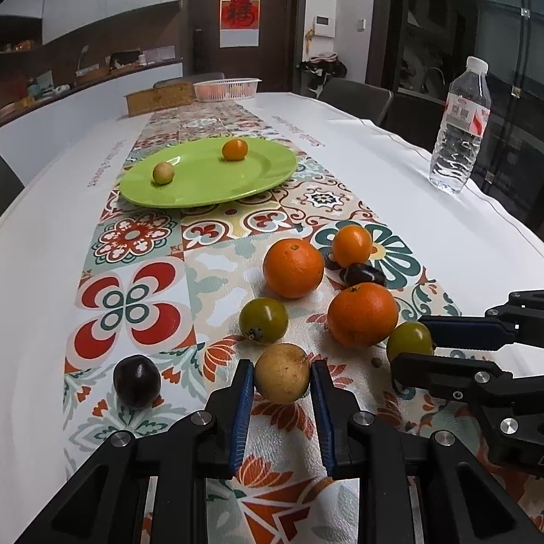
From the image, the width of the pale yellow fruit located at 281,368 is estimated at 1 inch.
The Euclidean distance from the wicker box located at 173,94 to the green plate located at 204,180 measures 32 inches.
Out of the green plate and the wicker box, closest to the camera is the green plate.
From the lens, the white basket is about 30 inches away.
